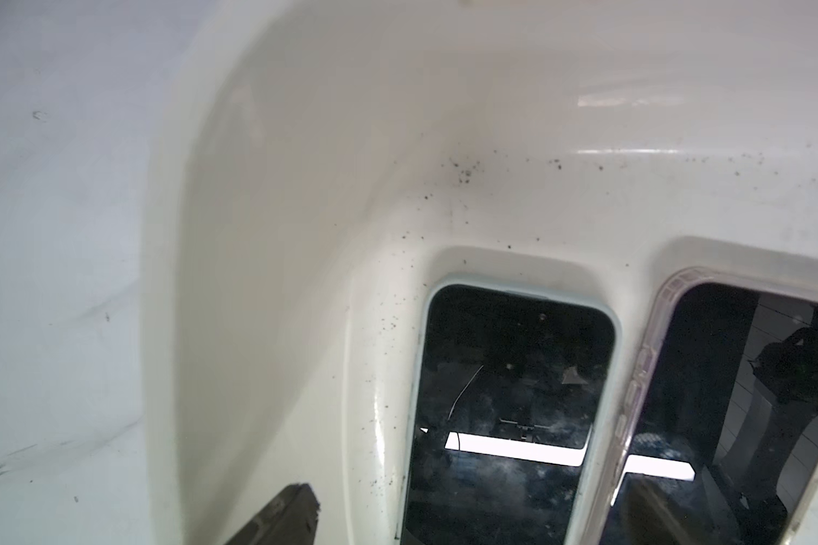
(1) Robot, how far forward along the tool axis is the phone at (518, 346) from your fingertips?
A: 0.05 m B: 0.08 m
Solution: A
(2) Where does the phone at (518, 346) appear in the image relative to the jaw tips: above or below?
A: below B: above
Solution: B
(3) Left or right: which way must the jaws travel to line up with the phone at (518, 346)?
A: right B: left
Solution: A
